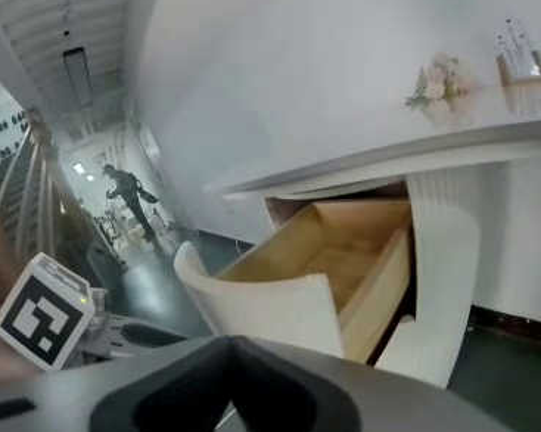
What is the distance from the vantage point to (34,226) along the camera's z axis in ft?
2.939

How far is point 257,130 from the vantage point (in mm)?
1108

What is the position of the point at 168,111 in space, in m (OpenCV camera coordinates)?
(-0.913, -0.998, 1.808)

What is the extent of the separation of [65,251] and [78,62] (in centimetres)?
184.5

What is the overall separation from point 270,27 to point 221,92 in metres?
0.508

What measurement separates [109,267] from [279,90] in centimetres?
234.3

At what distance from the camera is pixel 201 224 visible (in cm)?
272.5

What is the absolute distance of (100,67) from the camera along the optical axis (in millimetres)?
2006

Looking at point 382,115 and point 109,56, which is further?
point 109,56

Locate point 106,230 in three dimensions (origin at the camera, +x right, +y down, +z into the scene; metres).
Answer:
(-2.608, 0.219, 2.921)

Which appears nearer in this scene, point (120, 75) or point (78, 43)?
point (78, 43)

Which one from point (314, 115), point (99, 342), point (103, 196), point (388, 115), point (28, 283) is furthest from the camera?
point (103, 196)

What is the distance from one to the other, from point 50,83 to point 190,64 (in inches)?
86.63

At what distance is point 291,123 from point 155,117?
1939 mm

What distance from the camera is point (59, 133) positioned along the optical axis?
2.460 meters

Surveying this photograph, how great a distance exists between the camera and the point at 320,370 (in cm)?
7.1

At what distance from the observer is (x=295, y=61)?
749 millimetres

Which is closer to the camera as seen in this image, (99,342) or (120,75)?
(99,342)

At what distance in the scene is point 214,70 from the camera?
1.093 metres

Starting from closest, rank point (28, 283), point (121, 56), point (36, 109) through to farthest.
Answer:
1. point (28, 283)
2. point (36, 109)
3. point (121, 56)

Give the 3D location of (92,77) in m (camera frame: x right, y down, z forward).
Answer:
(-2.263, -1.919, 2.068)

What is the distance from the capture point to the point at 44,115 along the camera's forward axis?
1.832 metres

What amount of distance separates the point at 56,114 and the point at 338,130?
386.0cm
